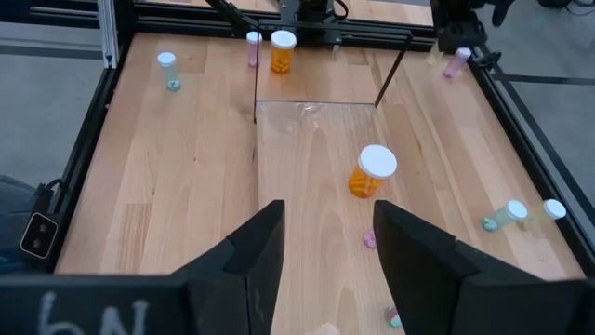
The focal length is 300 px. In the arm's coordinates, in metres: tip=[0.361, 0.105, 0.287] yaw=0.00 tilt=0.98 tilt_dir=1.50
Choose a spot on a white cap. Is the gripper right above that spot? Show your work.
White cap: at (376, 161)
Spot straight below the gripper: (280, 320)
Gap right in the image ≈ 0.106 m
Gap up in the image ≈ 0.165 m
Image right, in the arm's axes = (cos(yaw), sin(yaw)) = (cos(0.00), sin(0.00)) = (1.000, 0.000)
Image up, in the arm's axes = (-sin(yaw), cos(yaw)) = (0.000, 1.000)
Move = gap right × image right + gap up × image up = 0.106 × (1.000, 0.000) + 0.165 × (0.000, 1.000) = (0.106, 0.165) m
Goal = tip + move = (0.361, 0.105) + (0.106, 0.165) = (0.467, 0.270) m
Distance to move = √(0.106² + 0.165²) = 0.196 m
Lined up (within 0.02 m)? 0.196 ≥ 0.02, so no
